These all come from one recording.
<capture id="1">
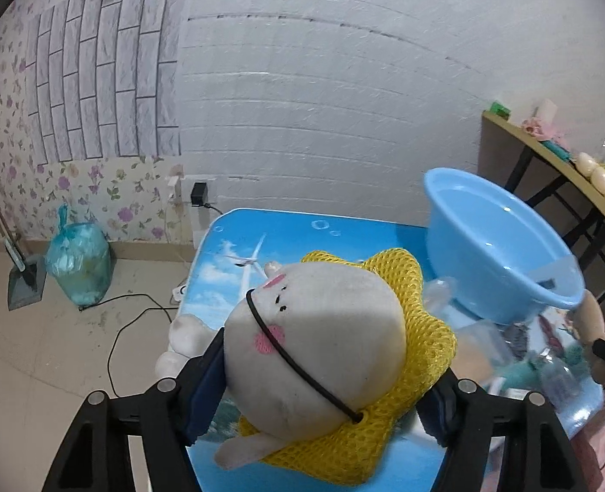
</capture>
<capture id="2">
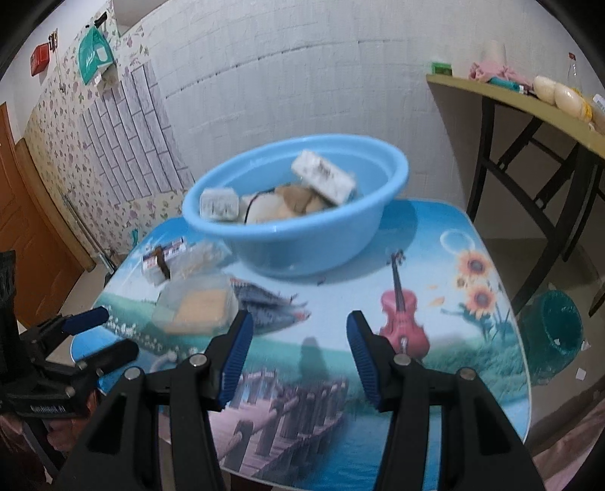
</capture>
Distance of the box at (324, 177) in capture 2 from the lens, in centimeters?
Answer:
15.7 centimeters
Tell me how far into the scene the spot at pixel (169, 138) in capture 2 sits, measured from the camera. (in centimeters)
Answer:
72.6 centimeters
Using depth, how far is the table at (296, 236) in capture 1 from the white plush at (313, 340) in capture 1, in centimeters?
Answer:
23.9 centimeters
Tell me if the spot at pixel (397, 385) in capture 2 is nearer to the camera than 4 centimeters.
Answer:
No
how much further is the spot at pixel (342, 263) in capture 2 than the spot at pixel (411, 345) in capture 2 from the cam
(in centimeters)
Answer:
6.6 centimeters
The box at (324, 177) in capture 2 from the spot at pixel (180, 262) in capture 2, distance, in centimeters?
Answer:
20.3 centimeters
